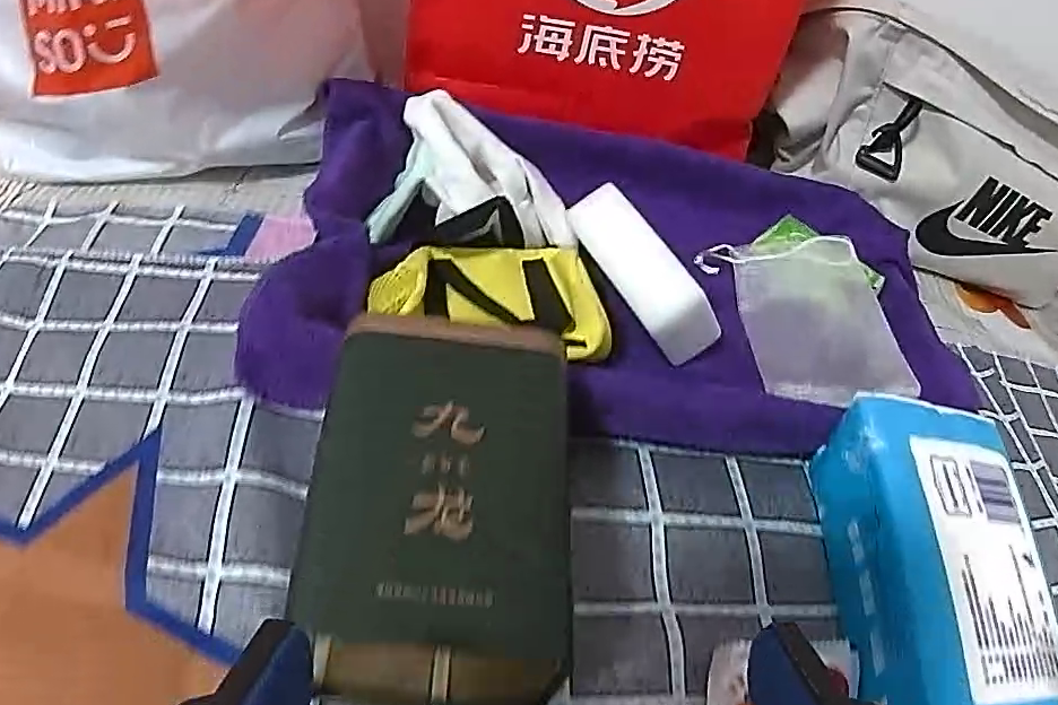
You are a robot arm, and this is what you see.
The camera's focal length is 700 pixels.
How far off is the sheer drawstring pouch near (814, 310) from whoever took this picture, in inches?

approximately 13.6 inches

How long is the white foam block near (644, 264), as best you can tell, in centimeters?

approximately 9.2 centimeters

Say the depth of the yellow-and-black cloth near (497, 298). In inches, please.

approximately 12.1 inches

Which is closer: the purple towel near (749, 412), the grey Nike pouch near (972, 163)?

the purple towel

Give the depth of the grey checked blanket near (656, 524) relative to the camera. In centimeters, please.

approximately 27.8 centimeters

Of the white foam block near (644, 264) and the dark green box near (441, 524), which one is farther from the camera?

the white foam block

